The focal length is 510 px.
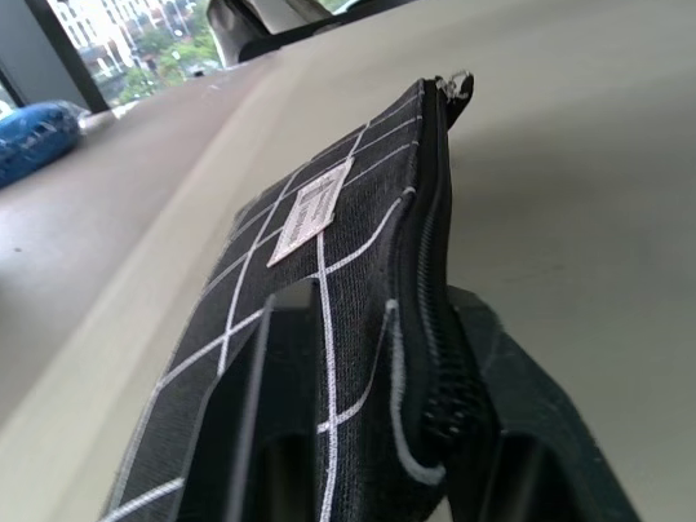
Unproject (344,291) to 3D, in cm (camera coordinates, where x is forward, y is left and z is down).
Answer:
(12.2, 0.1, 0.7)

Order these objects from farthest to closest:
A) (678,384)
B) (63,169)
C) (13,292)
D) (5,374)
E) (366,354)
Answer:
(63,169)
(13,292)
(5,374)
(678,384)
(366,354)

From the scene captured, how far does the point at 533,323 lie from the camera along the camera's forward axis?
0.16 m

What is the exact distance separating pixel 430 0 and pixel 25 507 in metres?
0.64

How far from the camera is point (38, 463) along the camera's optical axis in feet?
0.59

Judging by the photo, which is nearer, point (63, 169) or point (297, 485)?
point (297, 485)

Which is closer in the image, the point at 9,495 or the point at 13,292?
the point at 9,495

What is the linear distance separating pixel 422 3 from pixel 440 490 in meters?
0.66

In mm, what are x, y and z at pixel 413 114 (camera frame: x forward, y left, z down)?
(179, -23, -51)

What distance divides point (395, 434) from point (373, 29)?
602 mm

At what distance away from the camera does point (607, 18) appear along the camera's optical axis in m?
0.36

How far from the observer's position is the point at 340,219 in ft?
0.51

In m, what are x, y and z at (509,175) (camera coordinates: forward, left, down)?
(0.230, -0.071, -0.038)

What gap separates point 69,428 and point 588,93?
0.30 meters

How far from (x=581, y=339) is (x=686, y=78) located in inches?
7.25

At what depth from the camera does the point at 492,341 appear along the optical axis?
0.08 metres

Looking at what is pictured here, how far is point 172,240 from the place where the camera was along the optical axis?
0.30 m

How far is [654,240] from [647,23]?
231 mm

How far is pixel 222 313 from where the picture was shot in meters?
0.16

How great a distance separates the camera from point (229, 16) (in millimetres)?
990

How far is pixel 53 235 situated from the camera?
0.38 metres

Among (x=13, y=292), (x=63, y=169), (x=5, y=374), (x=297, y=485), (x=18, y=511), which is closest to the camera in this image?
(x=297, y=485)

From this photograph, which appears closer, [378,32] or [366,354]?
[366,354]
